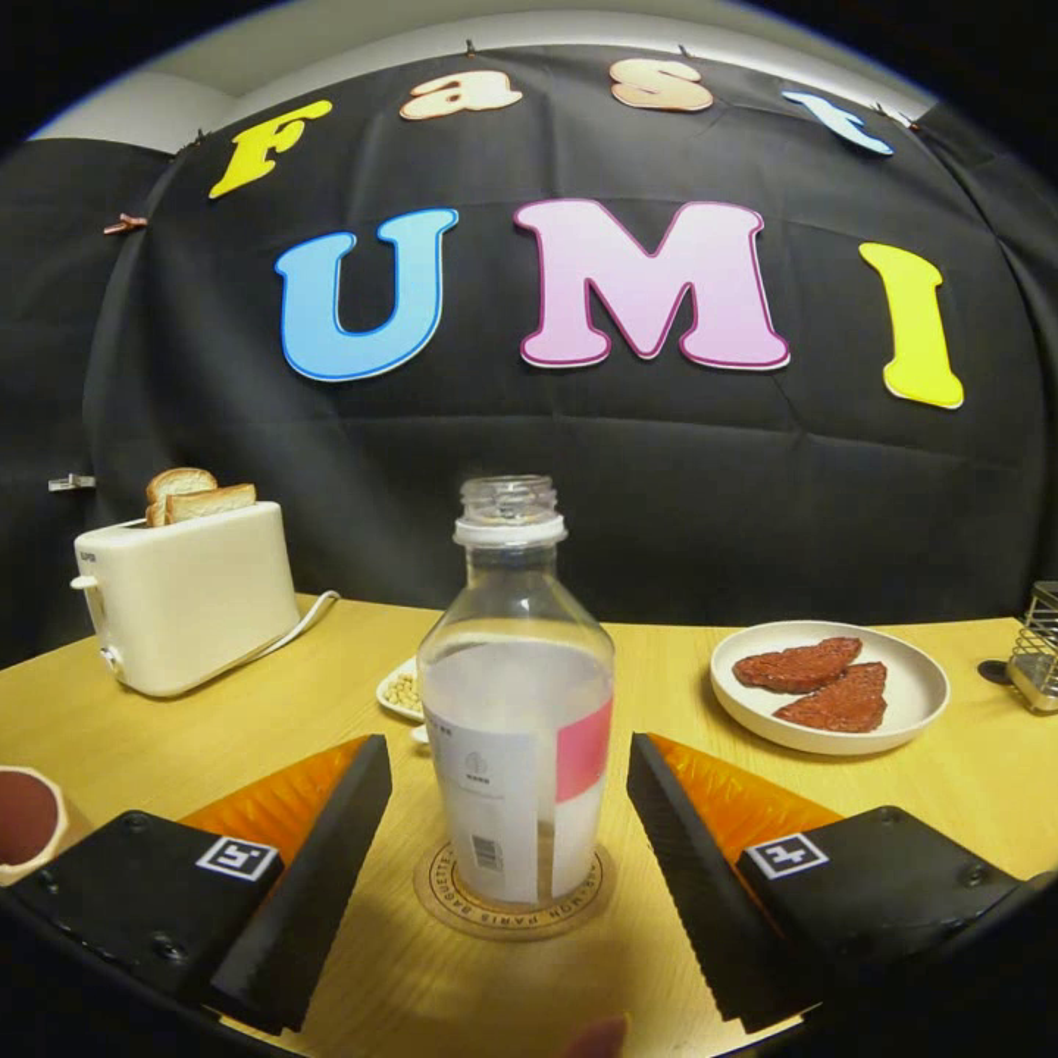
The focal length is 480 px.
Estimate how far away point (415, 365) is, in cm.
59.7
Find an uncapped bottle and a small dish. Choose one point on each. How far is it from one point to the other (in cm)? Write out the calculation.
Uncapped bottle: pixel (519, 704), depth: about 11.0 cm
Small dish: pixel (401, 689), depth: about 32.1 cm
Difference in the image plane: about 11.0 cm
Depth difference = 32.1 - 11.0 = 21.1 cm
Total distance = sqrt(difference in the image plane^2 + depth difference^2) = sqrt(11.0^2 + 21.1^2) = 23.8 cm
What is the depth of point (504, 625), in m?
0.116
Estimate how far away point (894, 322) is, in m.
0.420
